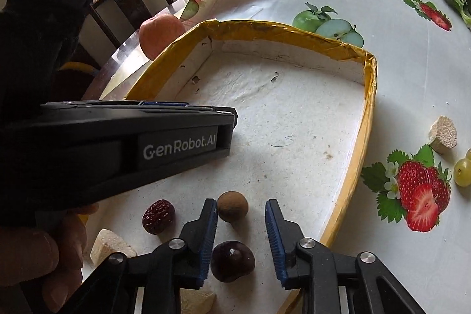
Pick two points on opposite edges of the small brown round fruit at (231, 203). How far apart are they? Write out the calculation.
Actual size ≈ 2.1 cm
Endpoints: (227, 191), (237, 221)
Size in the image = √((237 − 227)² + (221 − 191)²) = 32 px
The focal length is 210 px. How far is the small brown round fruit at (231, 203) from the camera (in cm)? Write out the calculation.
Distance = focal length × actual size ÷ size in the image = 210 × 2.1 ÷ 32 = 13.8 cm
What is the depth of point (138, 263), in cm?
6.4
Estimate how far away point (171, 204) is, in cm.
15.0
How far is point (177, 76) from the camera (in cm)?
20.2
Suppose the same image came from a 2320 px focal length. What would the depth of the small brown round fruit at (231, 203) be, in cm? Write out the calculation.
Distance = focal length × actual size ÷ size in the image = 2320 × 2.1 ÷ 32 = 152.2 cm
